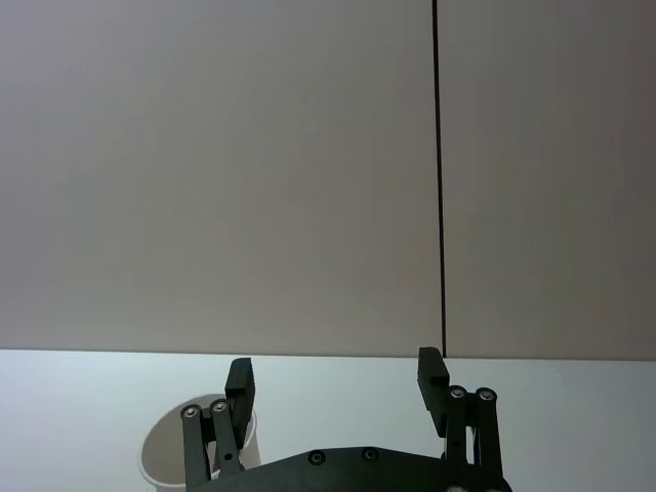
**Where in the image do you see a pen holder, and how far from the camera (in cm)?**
(161, 457), 31.6 cm

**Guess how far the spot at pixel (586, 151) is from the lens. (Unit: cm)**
Roughly 38.7 cm from the viewpoint.

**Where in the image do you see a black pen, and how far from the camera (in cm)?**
I can't tell, because I don't see any black pen.

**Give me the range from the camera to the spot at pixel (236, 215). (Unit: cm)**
Around 49.5 cm.

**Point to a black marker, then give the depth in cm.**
No black marker in view, so I can't say.

